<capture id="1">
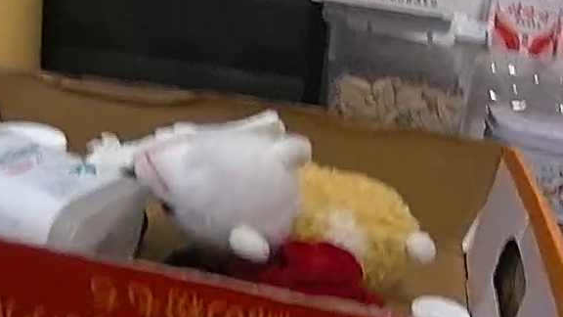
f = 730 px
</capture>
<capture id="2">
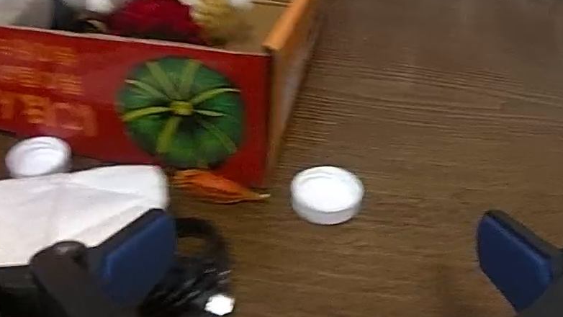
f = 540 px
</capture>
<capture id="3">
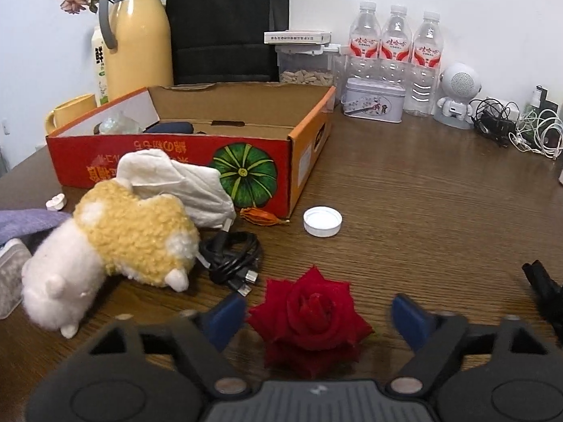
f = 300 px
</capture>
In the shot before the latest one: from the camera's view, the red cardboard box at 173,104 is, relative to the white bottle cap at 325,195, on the left.
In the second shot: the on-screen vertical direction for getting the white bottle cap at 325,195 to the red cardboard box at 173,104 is up
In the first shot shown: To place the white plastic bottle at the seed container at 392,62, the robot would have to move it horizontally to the right in the image.
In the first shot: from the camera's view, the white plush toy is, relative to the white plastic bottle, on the right.
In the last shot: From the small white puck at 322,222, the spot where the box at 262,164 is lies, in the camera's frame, 4.5 centimeters to the left, 4.3 centimeters up and 1.6 centimeters back.
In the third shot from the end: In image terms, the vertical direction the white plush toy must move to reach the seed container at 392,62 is up.
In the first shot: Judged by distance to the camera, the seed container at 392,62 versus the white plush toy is farther.
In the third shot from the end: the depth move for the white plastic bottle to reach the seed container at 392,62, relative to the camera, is farther
